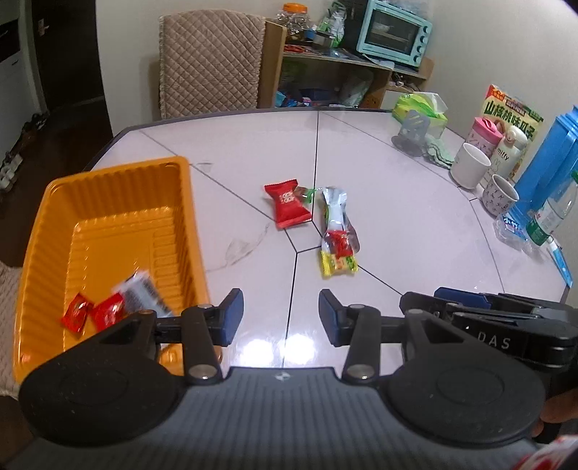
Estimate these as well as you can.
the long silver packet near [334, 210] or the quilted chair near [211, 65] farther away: The quilted chair
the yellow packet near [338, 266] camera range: 32.8 centimetres
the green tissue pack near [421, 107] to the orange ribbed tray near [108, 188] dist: 75.6 centimetres
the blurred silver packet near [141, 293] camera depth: 25.1 centimetres
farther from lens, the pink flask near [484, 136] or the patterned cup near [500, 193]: The pink flask
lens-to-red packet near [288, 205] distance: 37.0 centimetres
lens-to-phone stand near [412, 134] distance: 55.4 centimetres
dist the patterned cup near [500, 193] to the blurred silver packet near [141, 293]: 67.2 centimetres
